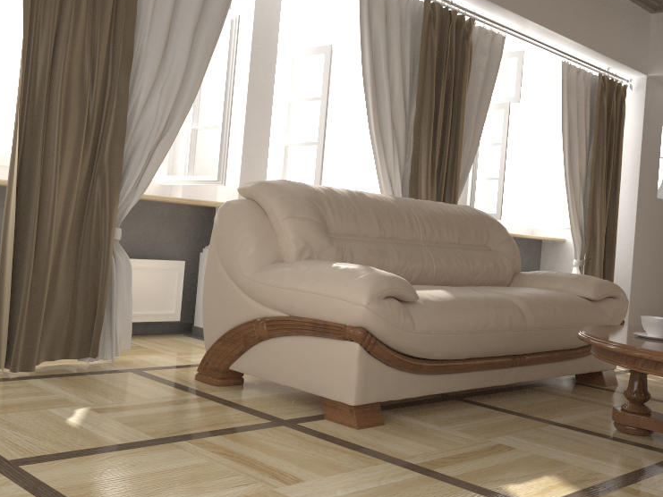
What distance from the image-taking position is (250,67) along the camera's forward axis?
14.8ft

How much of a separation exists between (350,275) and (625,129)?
5122 millimetres

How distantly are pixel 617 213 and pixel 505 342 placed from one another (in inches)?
158

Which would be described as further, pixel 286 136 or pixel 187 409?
pixel 286 136

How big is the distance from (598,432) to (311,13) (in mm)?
3175

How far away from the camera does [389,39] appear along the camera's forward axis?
4.86 meters

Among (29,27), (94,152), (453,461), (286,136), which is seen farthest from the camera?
(286,136)

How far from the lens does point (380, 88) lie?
190 inches

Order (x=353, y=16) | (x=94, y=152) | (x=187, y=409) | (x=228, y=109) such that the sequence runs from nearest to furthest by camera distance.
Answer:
(x=187, y=409) → (x=94, y=152) → (x=228, y=109) → (x=353, y=16)

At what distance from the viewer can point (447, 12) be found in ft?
16.6

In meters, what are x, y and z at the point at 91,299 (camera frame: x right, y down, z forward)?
(-1.05, 0.23, 3.48)

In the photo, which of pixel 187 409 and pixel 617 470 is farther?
pixel 187 409

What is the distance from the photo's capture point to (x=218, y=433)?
2.58 m

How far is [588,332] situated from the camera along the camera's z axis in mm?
2921

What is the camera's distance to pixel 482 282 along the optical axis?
4.19m

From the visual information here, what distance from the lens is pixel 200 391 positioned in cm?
319

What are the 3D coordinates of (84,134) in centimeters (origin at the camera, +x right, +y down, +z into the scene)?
(-106, -49, 337)

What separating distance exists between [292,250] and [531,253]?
477cm

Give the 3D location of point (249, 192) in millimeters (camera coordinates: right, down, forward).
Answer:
(-364, -247, 3493)

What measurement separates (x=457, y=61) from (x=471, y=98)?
0.35 m

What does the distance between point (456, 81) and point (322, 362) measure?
2.91 metres

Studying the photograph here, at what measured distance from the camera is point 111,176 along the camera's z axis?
348cm

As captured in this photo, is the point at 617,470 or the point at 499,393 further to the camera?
the point at 499,393
